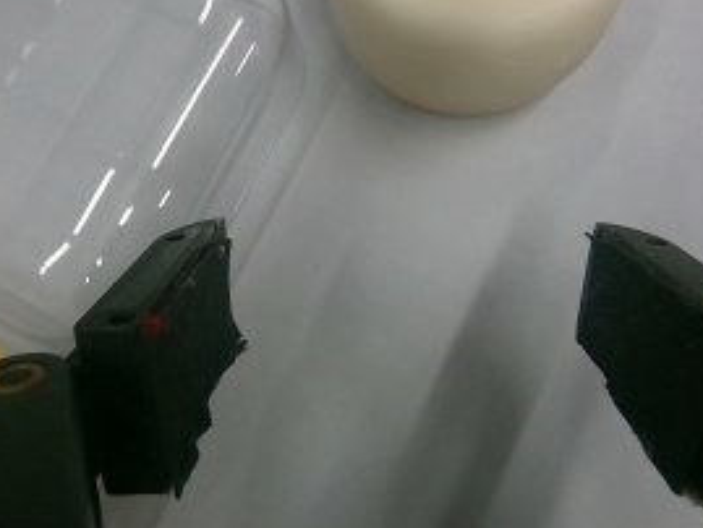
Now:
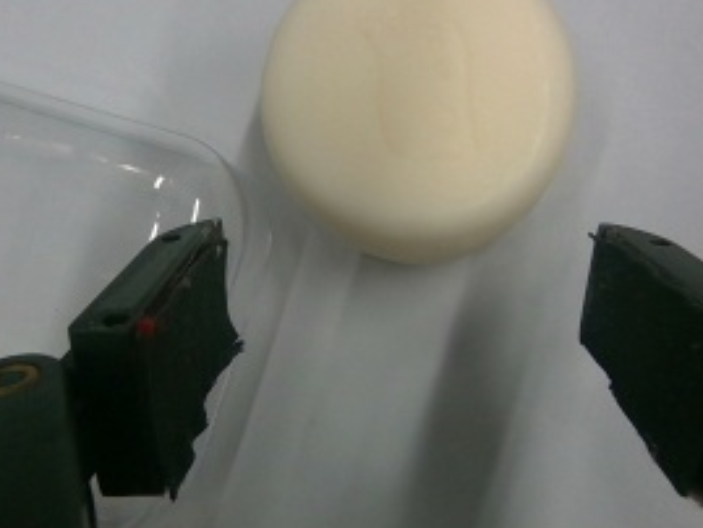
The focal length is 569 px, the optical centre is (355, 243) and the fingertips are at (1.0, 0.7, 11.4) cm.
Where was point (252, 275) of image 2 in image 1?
[279, 109]
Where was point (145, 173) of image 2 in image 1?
out of view
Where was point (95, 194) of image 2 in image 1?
[134, 6]
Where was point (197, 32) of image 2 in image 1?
out of view
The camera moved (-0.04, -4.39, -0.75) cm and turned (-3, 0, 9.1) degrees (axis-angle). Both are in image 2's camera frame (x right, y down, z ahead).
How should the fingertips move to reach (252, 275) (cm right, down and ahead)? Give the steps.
In image 1: (279, 109)
Lens distortion: small
Corrected for the turn = (279, 109) rotated by (3, 0, -9.1) degrees = (255, 91)
Parallax in y = 91 - 275 = -184 px
Pixels from centre = 91 - 243 = -152 px
Depth = (focal length * move down - pixels from centre * move ahead) / parallax = (569 * (-4.39) - (-152) * (-0.75)) / (-184) = (-2497.91 - 114) / (-184) = -2611.91 / (-184) = 14.2 cm
Right of the camera = (x - centre x) * depth / focal length = (252 - 355) * 14.2 / 569 = -2.6 cm
Down from the camera = (y - centre y) * depth / focal length = (275 - 243) * 14.2 / 569 = 0.8 cm
From the fingertips = (right, down, depth) - fingertips = (-2.6, 0.8, 14.2) - (1.0, 0.7, 11.4) = (-3.6, 0.1, 2.8) cm
Is that point where the fingertips would close? no
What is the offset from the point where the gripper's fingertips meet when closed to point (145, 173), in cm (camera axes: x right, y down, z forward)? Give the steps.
In image 1: out of view, so can't triangulate
Depth ≈ 15.1 cm
Right of the camera = (x - centre x) * depth / focal length = (145 - 355) * 15.1 / 569 = -5.6 cm
Down from the camera = (y - centre y) * depth / focal length = (173 - 243) * 15.1 / 569 = -1.9 cm
From the fingertips = (right, down, depth) - fingertips = (-5.6, -1.9, 15.1) - (1.0, 0.7, 11.4) = (-6.6, -2.6, 3.7) cm
Is that point where the fingertips would close? no
